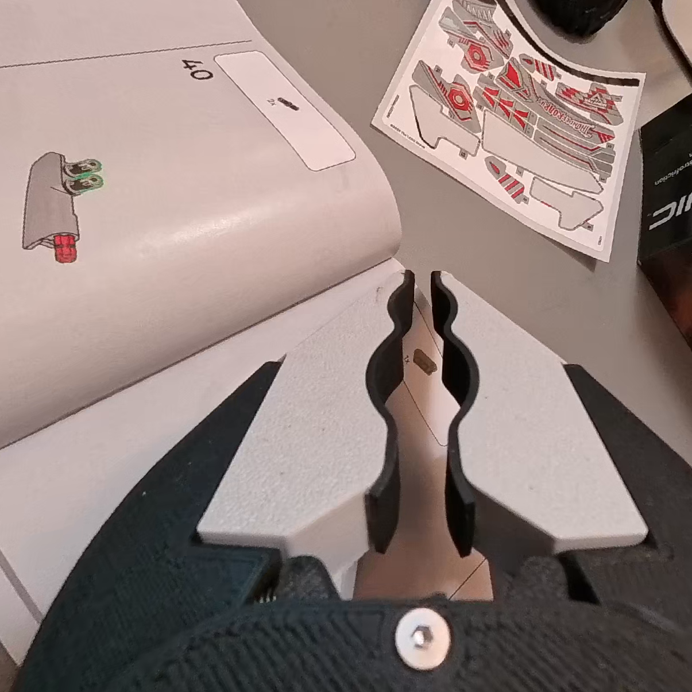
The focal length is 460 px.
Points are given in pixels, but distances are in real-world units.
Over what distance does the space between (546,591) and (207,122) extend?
0.135 metres

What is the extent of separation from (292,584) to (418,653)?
0.056 ft

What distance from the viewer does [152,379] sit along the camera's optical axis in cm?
12.7

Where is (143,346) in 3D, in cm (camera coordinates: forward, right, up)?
(11.9, -4.5, 0.1)

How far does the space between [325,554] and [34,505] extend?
0.253 feet

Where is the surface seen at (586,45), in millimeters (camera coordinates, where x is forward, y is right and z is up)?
(227, 134, 167)

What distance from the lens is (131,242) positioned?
0.115 m

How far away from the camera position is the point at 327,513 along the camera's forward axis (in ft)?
0.227

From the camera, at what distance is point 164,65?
14.2 centimetres

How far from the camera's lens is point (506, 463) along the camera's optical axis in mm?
72

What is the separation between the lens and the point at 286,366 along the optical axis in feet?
0.319

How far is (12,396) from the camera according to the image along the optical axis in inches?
4.27

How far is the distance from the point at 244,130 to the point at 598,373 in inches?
6.19

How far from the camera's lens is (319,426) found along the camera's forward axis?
0.271ft

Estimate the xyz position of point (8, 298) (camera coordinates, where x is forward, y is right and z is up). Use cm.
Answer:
(10.5, -6.5, 1.0)

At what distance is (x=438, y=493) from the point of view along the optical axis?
14.4 centimetres
